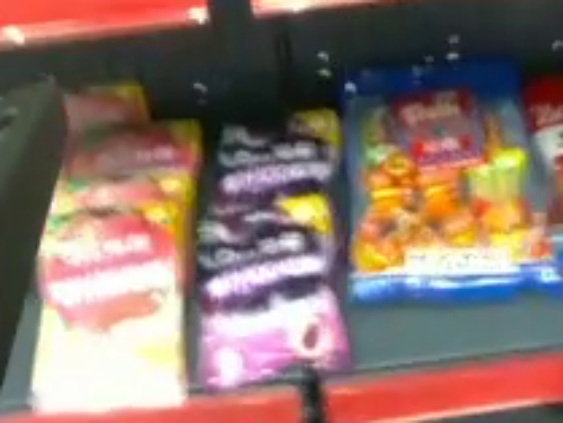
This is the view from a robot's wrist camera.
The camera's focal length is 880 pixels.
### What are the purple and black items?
Packets, likely snacks or sweets

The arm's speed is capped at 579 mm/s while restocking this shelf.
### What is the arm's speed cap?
579 mm/s

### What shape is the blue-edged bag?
Roughly rectangular

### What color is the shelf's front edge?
The front edge of the shelf is red.

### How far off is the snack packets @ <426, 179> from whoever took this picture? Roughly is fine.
70 centimeters

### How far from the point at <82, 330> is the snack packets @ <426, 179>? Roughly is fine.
29 centimeters

